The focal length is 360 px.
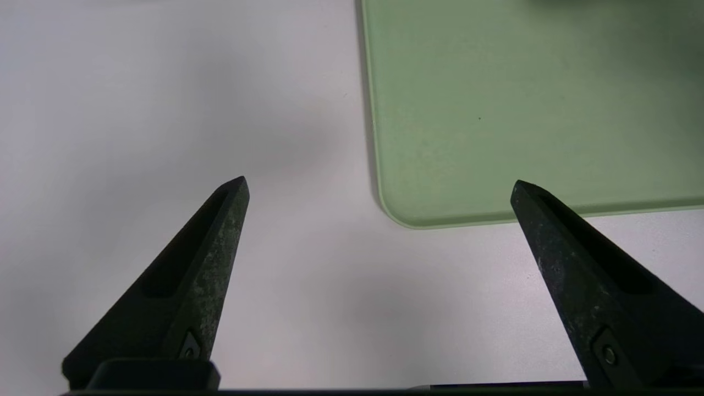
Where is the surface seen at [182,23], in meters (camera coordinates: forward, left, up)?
(0.317, 0.153, 0.159)

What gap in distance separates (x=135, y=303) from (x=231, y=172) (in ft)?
0.854

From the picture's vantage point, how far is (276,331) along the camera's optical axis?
32.2 centimetres

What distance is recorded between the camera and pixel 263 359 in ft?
1.066

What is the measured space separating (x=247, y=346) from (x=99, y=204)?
0.638 ft

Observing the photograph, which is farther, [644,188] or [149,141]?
[149,141]

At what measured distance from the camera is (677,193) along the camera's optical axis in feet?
0.926

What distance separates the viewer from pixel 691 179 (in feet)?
0.921

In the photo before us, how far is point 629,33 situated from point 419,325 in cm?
29.3

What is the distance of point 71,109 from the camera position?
33.2cm

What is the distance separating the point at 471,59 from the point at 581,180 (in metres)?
0.135

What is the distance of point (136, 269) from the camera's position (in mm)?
333

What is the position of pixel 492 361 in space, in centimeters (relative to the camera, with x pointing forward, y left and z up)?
(30.5, -12.2, -14.0)

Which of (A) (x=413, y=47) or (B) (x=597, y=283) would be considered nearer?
(B) (x=597, y=283)

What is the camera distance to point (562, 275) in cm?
9.5

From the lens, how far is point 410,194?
304 mm

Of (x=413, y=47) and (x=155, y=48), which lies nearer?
(x=413, y=47)
